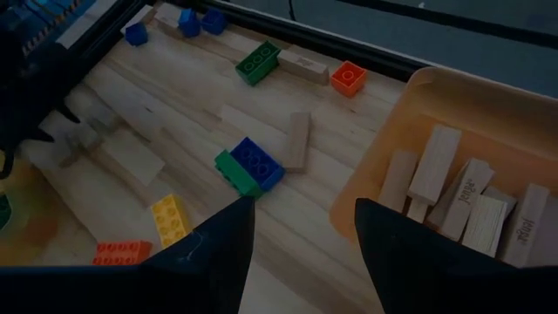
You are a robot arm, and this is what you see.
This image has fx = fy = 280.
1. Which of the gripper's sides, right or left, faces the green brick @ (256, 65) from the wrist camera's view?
left
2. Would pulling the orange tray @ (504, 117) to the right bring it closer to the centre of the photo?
no
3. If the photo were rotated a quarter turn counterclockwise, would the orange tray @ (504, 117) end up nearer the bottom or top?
top
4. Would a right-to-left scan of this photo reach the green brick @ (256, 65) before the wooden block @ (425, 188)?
no
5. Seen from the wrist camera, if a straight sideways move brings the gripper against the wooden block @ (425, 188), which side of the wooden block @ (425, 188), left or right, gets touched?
left
